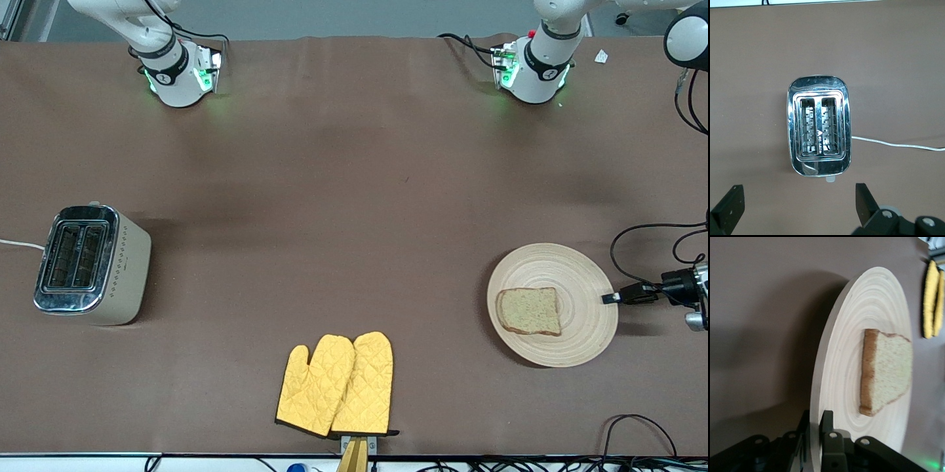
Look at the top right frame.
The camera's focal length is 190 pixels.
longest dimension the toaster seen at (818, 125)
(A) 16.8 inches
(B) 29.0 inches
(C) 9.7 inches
C
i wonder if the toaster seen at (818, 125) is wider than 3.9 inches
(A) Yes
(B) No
A
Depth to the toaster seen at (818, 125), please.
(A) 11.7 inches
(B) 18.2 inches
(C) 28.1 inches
B
